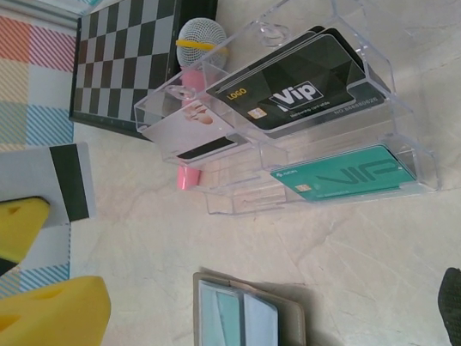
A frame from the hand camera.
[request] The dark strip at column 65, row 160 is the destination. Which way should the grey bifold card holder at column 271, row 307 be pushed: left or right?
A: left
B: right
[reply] A: left
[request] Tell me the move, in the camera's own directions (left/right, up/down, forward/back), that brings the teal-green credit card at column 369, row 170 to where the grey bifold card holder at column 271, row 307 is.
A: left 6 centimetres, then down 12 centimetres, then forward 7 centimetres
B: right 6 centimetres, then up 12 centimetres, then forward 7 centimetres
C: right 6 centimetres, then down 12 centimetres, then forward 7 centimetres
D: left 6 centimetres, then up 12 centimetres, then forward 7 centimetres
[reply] A: left 6 centimetres, then down 12 centimetres, then forward 7 centimetres
